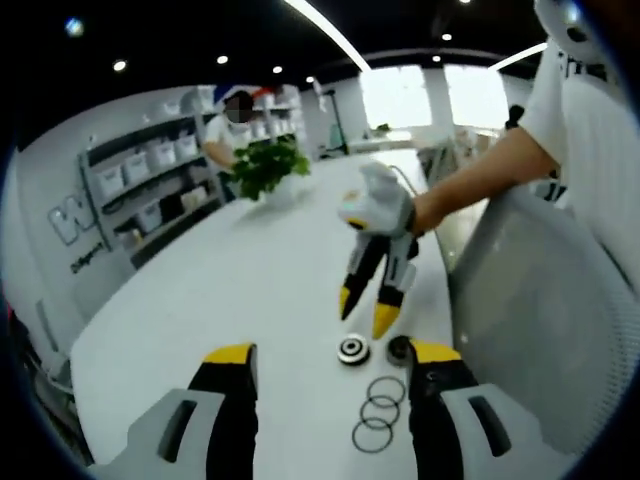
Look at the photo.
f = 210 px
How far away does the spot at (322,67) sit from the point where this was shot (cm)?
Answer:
Around 345.1 centimetres.
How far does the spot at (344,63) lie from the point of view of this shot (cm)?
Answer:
Around 332.5 centimetres.
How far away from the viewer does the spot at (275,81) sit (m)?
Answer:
Around 3.362 metres.
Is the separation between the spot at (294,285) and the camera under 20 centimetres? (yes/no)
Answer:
No.
